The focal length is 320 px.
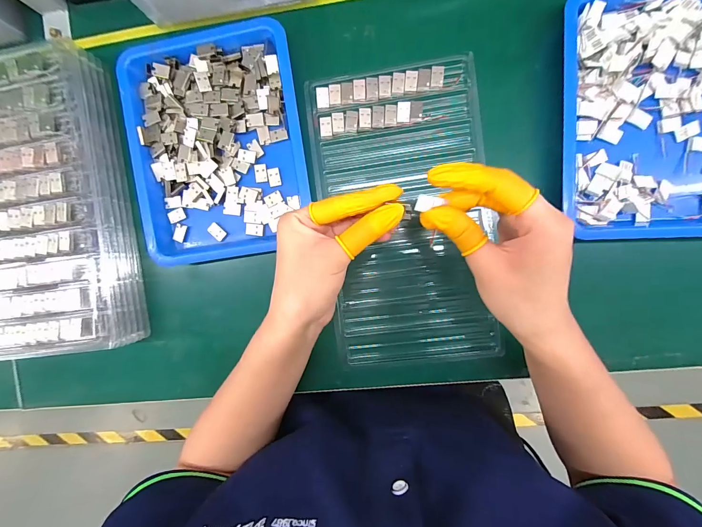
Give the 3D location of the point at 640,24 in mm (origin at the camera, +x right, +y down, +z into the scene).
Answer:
(254, -209, 283)

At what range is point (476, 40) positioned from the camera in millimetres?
312

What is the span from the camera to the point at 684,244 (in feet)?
1.18

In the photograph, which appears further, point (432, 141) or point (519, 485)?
point (432, 141)

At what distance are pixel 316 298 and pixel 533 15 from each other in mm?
335

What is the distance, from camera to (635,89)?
28.7cm

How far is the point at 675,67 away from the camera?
29.0cm

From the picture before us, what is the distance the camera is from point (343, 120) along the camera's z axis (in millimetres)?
317

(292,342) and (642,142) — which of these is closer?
(292,342)

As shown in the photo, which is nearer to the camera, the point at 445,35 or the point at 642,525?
the point at 642,525

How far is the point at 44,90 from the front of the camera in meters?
0.31

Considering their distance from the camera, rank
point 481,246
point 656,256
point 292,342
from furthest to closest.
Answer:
point 656,256 → point 292,342 → point 481,246

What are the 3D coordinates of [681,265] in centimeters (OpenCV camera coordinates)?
(36.7, 0.2, 35.8)

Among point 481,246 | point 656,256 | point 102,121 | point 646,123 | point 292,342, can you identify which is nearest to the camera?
point 481,246

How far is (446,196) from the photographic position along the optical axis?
0.707 ft

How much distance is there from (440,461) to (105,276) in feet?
1.13

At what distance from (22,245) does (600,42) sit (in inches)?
22.20

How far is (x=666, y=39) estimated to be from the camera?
28.2cm

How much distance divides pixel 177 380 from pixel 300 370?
0.579 feet

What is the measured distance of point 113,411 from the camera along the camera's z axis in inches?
50.55

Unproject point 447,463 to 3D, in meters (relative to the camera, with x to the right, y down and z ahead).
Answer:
(0.068, 0.141, 0.227)

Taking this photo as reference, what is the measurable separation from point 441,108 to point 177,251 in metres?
0.31

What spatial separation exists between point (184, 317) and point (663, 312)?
53.0cm
